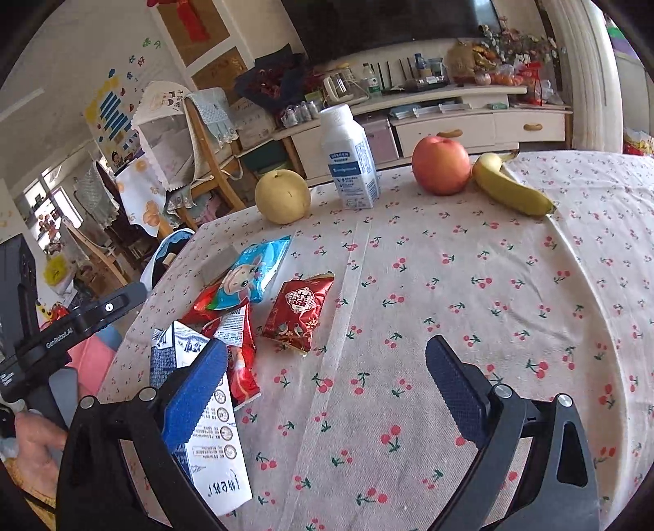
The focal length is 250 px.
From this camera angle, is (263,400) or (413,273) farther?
(413,273)

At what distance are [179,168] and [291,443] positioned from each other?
1.494m

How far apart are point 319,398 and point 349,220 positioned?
21.5 cm

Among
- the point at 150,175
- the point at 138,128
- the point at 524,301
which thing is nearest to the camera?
the point at 524,301

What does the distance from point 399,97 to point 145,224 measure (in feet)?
5.015

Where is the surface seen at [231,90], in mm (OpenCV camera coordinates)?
(-649, -1203, 1273)

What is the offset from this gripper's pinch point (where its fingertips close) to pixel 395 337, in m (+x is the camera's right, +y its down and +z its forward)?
(0.049, 0.013, 0.049)

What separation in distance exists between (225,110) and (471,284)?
5.072 feet

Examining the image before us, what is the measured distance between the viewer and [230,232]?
43.1cm

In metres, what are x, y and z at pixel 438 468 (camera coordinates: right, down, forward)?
(0.063, 0.114, 0.101)

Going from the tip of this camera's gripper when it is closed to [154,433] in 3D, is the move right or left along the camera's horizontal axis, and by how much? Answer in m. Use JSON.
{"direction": "left", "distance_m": 0.049}

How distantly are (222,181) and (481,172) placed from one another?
1.320 m

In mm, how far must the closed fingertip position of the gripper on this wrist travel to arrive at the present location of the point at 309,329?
73

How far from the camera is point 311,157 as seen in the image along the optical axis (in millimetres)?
1302

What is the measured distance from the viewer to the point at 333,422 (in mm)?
147

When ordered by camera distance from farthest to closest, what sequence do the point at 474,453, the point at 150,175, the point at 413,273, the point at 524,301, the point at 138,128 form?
the point at 150,175
the point at 138,128
the point at 413,273
the point at 524,301
the point at 474,453

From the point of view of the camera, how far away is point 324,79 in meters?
1.090

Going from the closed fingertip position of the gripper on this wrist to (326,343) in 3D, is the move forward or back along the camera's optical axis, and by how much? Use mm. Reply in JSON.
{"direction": "forward", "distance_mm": 68}

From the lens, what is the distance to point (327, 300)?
0.759 feet

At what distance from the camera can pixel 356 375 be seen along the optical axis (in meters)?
0.167

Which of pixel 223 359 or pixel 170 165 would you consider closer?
pixel 223 359

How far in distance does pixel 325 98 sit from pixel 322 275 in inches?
51.74

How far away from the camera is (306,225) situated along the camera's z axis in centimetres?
34.4

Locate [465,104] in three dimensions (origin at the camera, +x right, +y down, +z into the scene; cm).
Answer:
(70.9, -85.9, 94.8)

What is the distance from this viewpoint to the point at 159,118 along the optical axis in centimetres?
86.6

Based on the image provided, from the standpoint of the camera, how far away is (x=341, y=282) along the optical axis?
240 millimetres

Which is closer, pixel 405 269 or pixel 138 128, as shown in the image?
pixel 405 269
